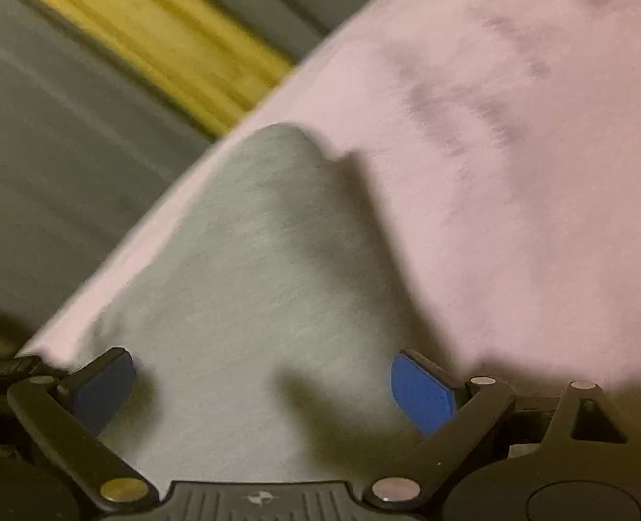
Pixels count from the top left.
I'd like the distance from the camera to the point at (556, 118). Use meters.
About 0.196 meters
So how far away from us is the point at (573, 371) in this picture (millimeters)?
About 143 millimeters
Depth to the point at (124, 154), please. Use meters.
About 1.205 meters
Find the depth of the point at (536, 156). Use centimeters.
About 19.8 centimeters
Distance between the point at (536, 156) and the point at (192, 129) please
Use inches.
About 44.2 inches
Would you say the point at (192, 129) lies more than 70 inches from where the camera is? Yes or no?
No
